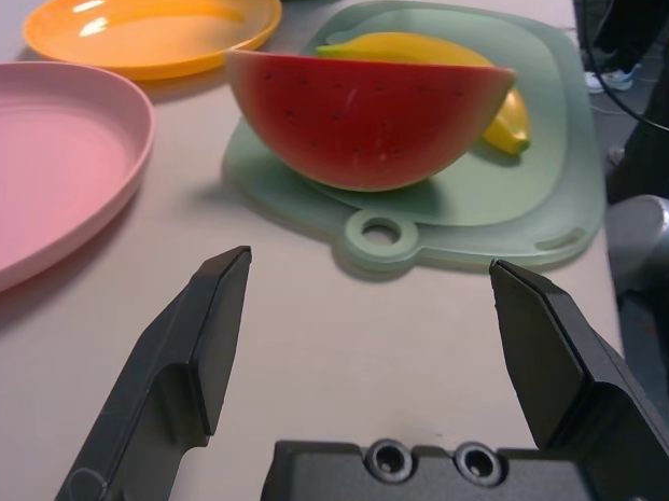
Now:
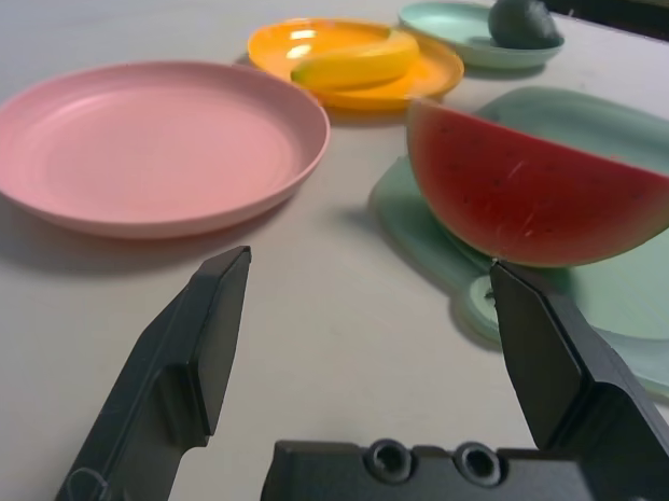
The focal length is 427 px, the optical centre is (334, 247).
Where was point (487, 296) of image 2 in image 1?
[363, 232]
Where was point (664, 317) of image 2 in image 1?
[517, 196]
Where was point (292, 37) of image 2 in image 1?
[76, 11]
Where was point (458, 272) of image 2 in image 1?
[329, 216]
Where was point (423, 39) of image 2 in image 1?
out of view
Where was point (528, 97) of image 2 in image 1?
[352, 17]
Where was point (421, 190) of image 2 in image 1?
[267, 146]
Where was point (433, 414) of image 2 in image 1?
[345, 365]
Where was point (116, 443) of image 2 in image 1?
on the gripper
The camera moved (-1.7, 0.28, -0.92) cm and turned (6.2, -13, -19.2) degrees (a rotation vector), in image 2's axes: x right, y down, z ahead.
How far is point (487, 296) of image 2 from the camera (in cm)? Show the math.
In image 1: (363, 232)
Lens distortion: small
Corrected for the turn = (363, 232) rotated by (-6.2, 13, 19.2) degrees = (458, 305)
Shift in x = 458 − 487 = -29 px
Pixels from centre = 458 − 334 = 124 px
Depth = (focal length × move right − pixels from centre × move ahead) / shift = (427 × (-1.7) − 124 × (-0.92)) / (-29) = (-725.9 − (-114.08)) / (-29) = -611.82 / (-29) = 21.1 cm
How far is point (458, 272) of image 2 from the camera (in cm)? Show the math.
In image 1: (329, 216)
Lens distortion: small
Corrected for the turn = (329, 216) rotated by (-6.2, 13, 19.2) degrees = (429, 278)
Shift in x = 429 − 458 = -29 px
Pixels from centre = 429 − 334 = 95 px
Depth = (focal length × move right − pixels from centre × move ahead) / shift = (427 × (-1.7) − 95 × (-0.92)) / (-29) = (-725.9 − (-87.4)) / (-29) = -638.5 / (-29) = 22.0 cm
